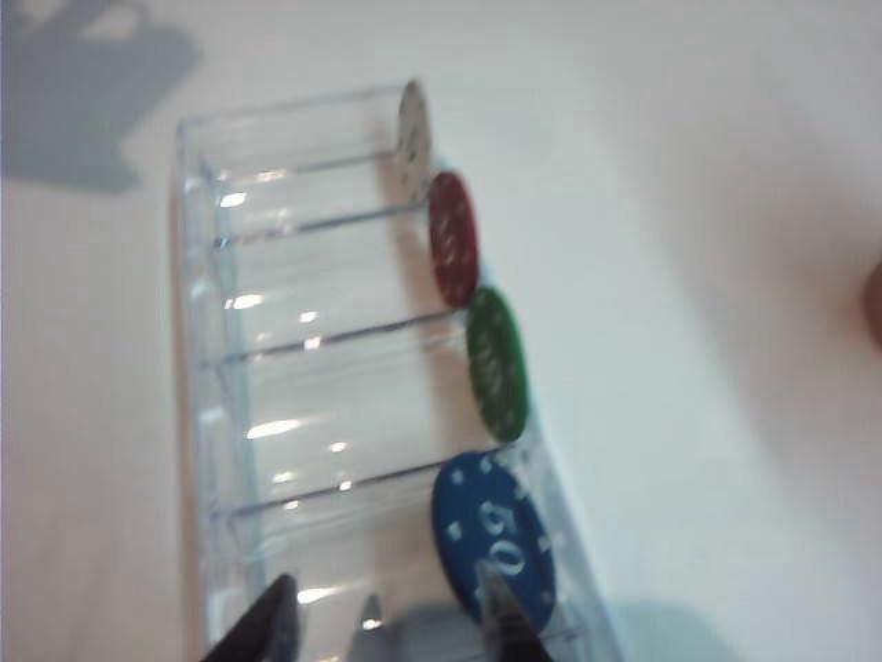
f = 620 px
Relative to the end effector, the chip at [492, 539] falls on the right.
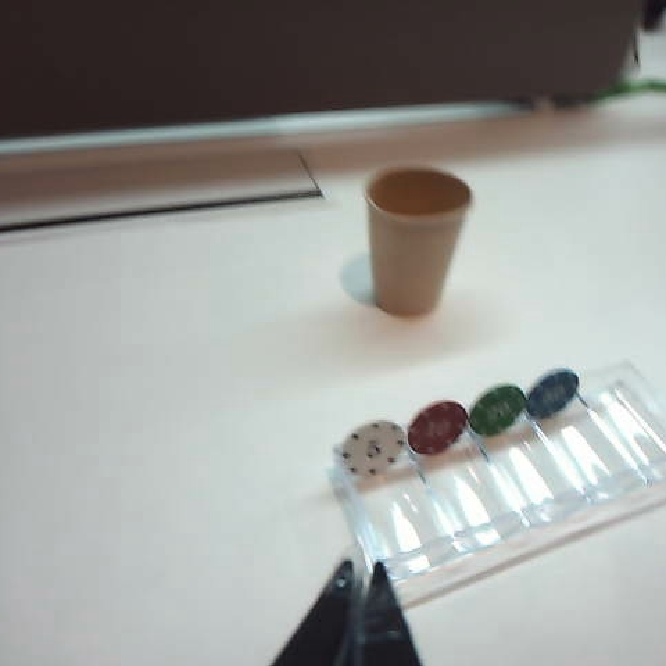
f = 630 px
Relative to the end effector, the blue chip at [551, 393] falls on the right.
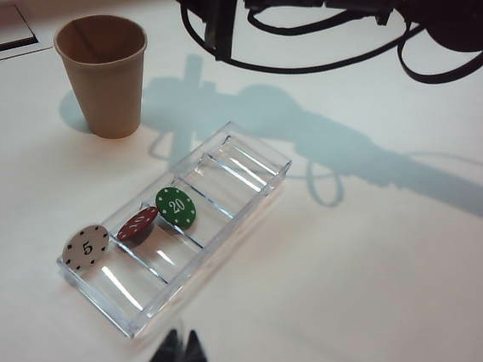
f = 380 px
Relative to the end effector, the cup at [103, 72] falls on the left.
